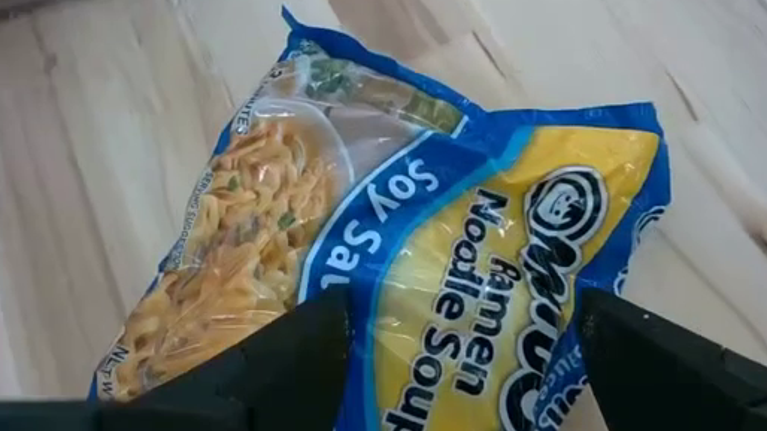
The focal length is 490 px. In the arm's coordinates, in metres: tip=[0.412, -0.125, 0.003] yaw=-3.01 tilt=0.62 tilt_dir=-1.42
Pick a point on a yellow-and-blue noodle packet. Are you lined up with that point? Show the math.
Yellow-and-blue noodle packet: at (415, 312)
Going straight down, the gripper lands at: (469, 304)
Gap right in the picture ≈ -0.011 m
Gap up in the picture ≈ -0.002 m
Picture right, in the arm's axes = (cos(yaw), sin(yaw)) = (cos(-3.01), sin(-3.01)) = (-0.991, -0.131)
Picture up, in the arm's axes = (-sin(yaw), cos(yaw)) = (0.131, -0.991)
Move = gap right × picture right + gap up × picture up = -0.011 × (-0.991, -0.131) + (-0.002) × (0.131, -0.991) = (0.011, 0.003) m
Target = tip + move = (0.412, -0.125) + (0.011, 0.003) = (0.423, -0.122) m
Length of the move = √(0.011² + 0.003²) = 0.011 m
Lined up (within 0.02 m)? 0.011 < 0.02, so yes
